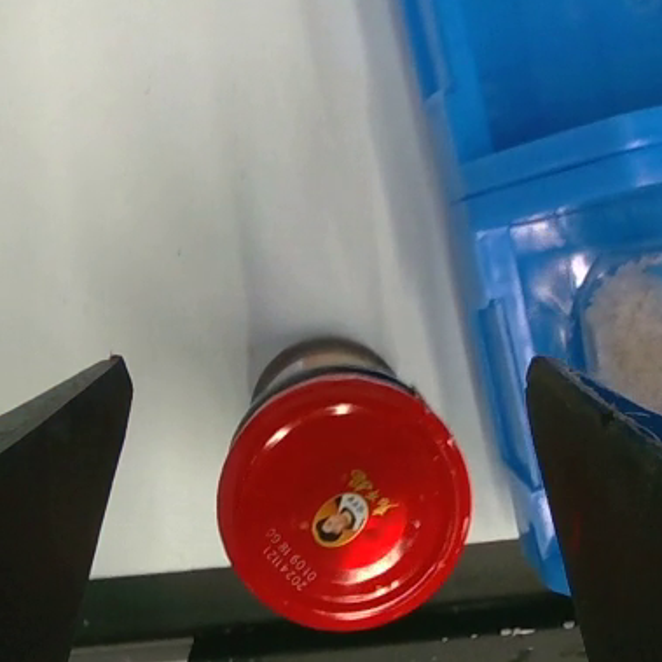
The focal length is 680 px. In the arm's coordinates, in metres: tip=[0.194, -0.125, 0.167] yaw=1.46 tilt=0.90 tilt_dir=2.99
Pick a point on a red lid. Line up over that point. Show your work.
Red lid: pixel (346, 496)
Where the gripper would land: (321, 363)
Gap right in the image: about 0.006 m
Gap up in the image: about -0.033 m
Image right, in the arm's axes = (cos(yaw), sin(yaw)) = (cos(1.46), sin(1.46)) = (0.111, 0.994)
Image up, in the arm's axes = (-sin(yaw), cos(yaw)) = (-0.994, 0.111)
Move = gap right * image right + gap up * image up = 0.006 * (0.111, 0.994) + (-0.033) * (-0.994, 0.111) = (0.033, 0.002) m
Target = tip + move = (0.194, -0.125) + (0.033, 0.002) = (0.227, -0.123) m
Length of the move = sqrt(0.033^2 + 0.002^2) = 0.033 m
Lined up already (within 0.02 m)? 0.033 >= 0.02, so no
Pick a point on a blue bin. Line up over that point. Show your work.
Blue bin: pixel (648, 44)
Where the gripper would land: (321, 363)
Gap right in the image: about 0.154 m
Gap up in the image: about 0.133 m
Image right, in the arm's axes = (cos(yaw), sin(yaw)) = (cos(1.46), sin(1.46)) = (0.111, 0.994)
Image up, in the arm's axes = (-sin(yaw), cos(yaw)) = (-0.994, 0.111)
Move = gap right * image right + gap up * image up = 0.154 * (0.111, 0.994) + 0.133 * (-0.994, 0.111) = (-0.115, 0.168) m
Target = tip + move = (0.194, -0.125) + (-0.115, 0.168) = (0.079, 0.043) m
Length of the move = sqrt((-0.115)^2 + 0.168^2) = 0.204 m
Lined up already (within 0.02 m)? 0.204 >= 0.02, so no
